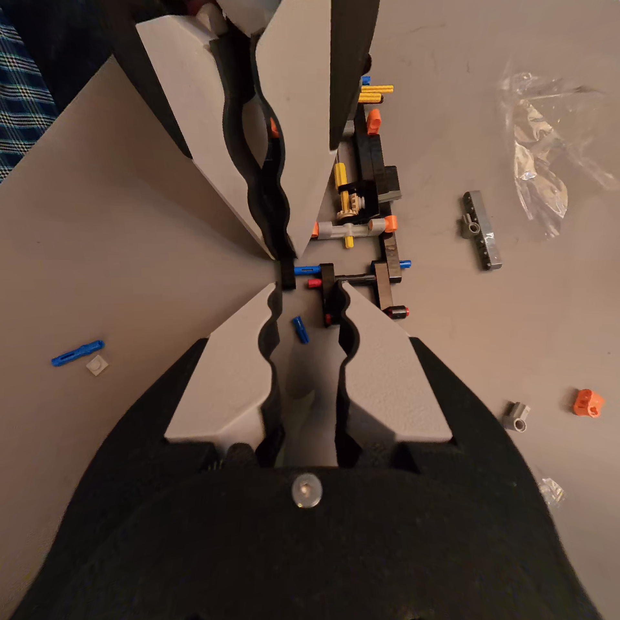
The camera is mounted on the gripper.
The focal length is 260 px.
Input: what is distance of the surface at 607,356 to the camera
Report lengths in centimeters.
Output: 16.3
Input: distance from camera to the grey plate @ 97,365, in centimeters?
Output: 13.7
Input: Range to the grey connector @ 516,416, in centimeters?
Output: 14.6
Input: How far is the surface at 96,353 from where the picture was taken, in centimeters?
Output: 14.2
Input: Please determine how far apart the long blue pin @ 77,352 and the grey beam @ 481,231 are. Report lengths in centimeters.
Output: 24.6
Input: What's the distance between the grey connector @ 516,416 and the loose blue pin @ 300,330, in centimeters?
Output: 13.1
